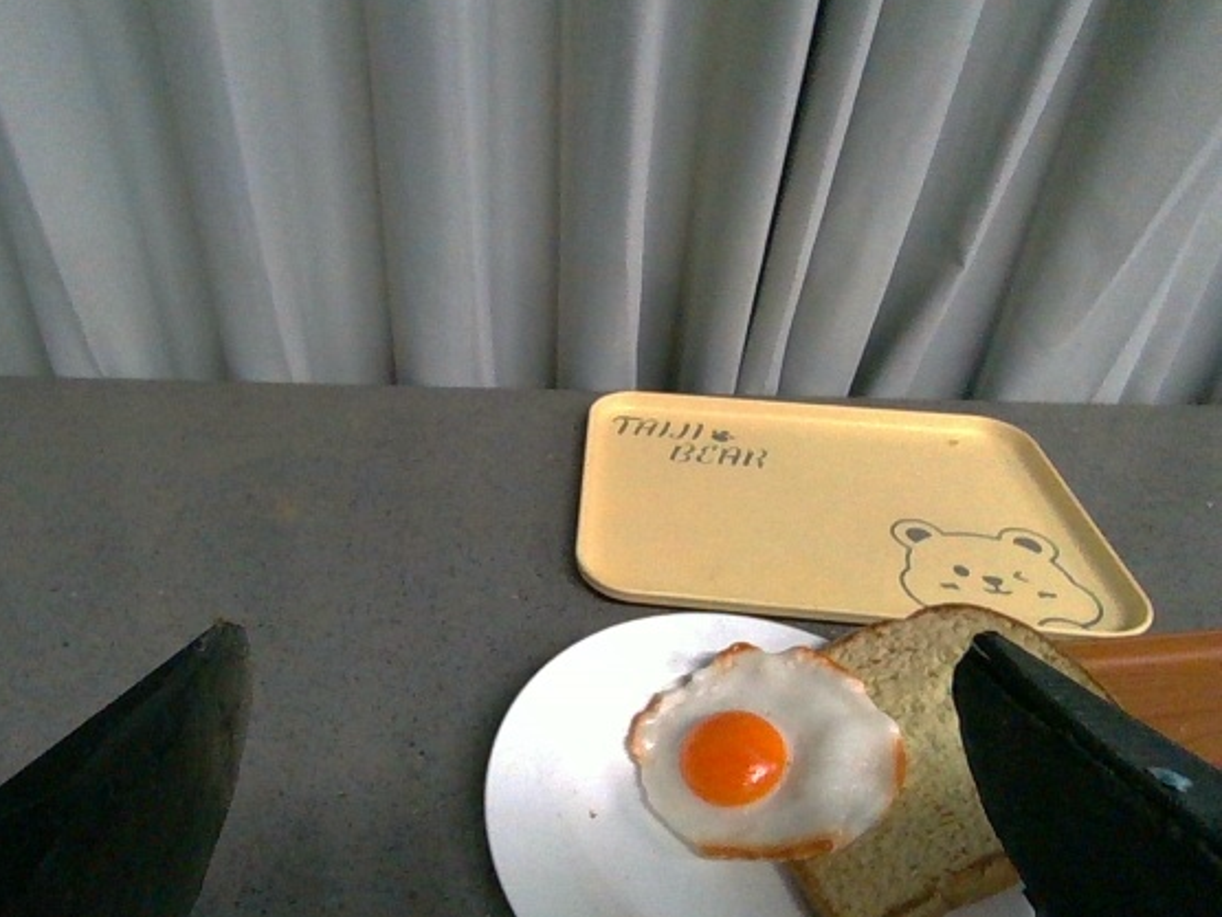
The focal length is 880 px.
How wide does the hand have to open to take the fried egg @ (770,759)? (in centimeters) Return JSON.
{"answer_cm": 9.5}
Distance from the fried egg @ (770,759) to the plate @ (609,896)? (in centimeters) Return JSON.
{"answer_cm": 8.2}
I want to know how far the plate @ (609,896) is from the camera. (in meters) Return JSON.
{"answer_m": 0.330}
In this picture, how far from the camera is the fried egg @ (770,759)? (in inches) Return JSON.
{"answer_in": 13.8}
